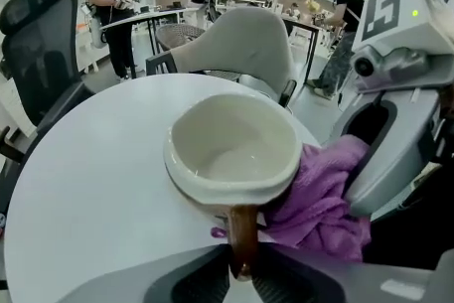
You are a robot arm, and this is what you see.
the brown handle width across (millimeters): 19
